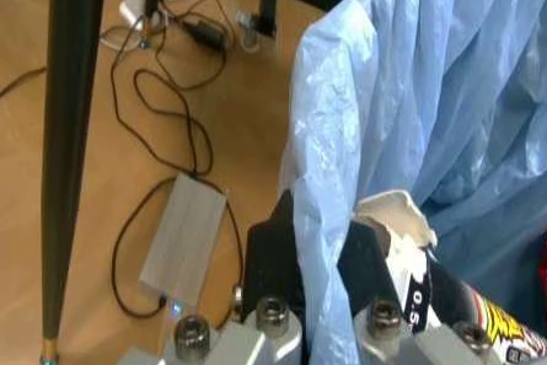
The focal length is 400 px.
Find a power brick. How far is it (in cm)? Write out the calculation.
Location: (183, 242)
Edge pixels: (157, 232), (211, 251)
Span in the image = √((211 - 157)² + (251 - 232)²) = 57 px
Actual span ≈ 12.9 cm
Depth = focal length × actual span / span in the image = 400 × 12.9 / 57 = 90.5 cm
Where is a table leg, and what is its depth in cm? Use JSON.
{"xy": [65, 125], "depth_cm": 42.4}
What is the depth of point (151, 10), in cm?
110.9
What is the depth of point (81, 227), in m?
0.889
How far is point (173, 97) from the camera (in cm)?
113.7
